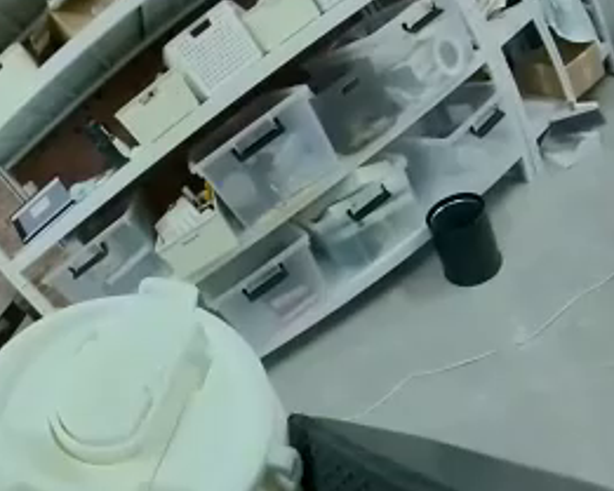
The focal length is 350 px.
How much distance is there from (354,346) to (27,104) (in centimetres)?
144.0

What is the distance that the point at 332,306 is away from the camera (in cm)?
142.3

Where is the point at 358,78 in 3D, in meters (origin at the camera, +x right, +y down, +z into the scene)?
(0.193, -0.523, 1.169)

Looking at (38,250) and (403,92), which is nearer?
(38,250)

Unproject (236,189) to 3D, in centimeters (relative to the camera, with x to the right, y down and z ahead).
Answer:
(-21.3, -17.9, 112.7)

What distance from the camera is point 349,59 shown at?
4.045ft

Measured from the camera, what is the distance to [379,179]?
4.399 ft

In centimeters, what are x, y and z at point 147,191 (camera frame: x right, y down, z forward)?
(-72.7, -26.4, 155.7)

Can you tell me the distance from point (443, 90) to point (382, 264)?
2.138ft

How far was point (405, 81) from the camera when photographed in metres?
1.243

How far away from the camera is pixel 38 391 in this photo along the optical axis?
6.2cm

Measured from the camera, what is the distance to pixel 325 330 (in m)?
1.548

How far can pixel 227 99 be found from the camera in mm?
1059

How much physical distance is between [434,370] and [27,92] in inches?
61.34

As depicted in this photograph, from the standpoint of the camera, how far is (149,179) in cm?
154.6

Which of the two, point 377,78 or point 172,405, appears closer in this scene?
point 172,405

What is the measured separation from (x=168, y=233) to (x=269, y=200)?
1.187 ft

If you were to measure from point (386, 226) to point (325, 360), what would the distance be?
549mm

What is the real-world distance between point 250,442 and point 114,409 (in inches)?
1.18

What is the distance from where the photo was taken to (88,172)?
1.437 metres

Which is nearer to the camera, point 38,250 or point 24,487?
point 24,487

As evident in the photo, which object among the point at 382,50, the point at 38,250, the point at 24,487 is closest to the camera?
the point at 24,487

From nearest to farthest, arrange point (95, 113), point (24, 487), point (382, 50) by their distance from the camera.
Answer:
point (24, 487), point (382, 50), point (95, 113)
